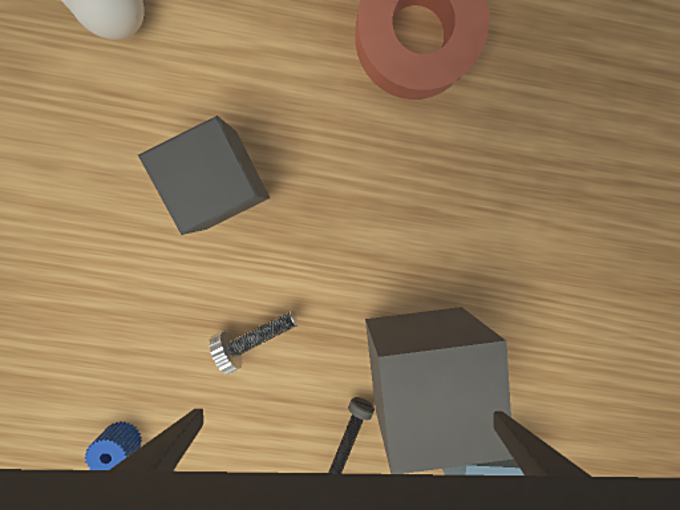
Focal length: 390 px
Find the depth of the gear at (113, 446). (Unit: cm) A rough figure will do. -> 22 centimetres.
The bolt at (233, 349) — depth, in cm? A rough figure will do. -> 22 centimetres.
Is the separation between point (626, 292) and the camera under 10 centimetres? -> No.
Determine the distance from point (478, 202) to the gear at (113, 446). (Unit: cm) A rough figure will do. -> 25 centimetres.
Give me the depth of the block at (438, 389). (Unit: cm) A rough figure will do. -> 18 centimetres.
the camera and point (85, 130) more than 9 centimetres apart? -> Yes.
